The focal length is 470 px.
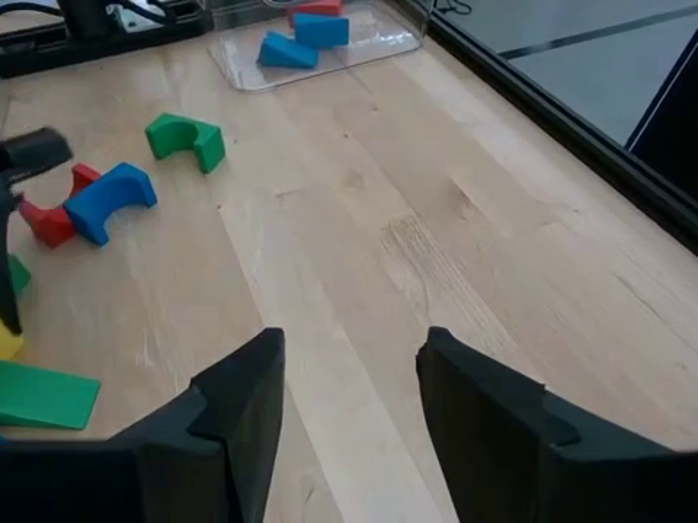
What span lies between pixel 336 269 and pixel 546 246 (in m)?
0.153

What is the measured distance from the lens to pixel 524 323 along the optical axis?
31.0 centimetres

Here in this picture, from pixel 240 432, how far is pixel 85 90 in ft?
1.775

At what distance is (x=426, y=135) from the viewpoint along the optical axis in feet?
1.426

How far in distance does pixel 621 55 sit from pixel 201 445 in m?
2.663

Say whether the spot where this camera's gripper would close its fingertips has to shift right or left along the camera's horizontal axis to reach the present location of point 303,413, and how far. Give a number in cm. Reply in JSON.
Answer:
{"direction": "left", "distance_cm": 2.9}

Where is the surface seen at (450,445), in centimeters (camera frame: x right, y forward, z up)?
(1.9, 8.9, -3.4)

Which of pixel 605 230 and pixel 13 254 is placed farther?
pixel 605 230

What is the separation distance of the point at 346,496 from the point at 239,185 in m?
0.254

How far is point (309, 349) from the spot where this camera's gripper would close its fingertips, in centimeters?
18.9

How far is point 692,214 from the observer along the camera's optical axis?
34.8 centimetres

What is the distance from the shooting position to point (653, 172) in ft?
1.226

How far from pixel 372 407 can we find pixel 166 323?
14.4cm

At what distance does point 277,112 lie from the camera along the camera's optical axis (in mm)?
458

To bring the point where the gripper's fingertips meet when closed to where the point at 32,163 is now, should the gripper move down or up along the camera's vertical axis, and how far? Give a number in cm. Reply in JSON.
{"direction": "up", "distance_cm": 7.1}

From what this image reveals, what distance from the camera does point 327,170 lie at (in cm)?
40.2

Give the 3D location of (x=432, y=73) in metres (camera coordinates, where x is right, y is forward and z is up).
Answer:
(0.087, 0.505, 0.198)

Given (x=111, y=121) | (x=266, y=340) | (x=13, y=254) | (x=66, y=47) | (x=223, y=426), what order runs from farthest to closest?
(x=66, y=47), (x=111, y=121), (x=13, y=254), (x=266, y=340), (x=223, y=426)

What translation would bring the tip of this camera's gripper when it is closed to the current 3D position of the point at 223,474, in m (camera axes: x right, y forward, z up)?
(-0.017, -0.055, -0.006)

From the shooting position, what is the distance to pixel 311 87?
487 millimetres

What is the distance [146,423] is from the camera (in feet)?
0.198

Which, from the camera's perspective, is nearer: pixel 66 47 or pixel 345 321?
pixel 345 321

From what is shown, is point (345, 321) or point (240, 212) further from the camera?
point (240, 212)

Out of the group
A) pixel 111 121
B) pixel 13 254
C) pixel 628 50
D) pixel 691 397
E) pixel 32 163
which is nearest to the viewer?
pixel 32 163

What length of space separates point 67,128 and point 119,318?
24.9 centimetres

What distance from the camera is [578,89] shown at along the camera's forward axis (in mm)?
2044

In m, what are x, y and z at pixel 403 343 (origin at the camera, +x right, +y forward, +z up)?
(0.033, 0.298, -0.051)
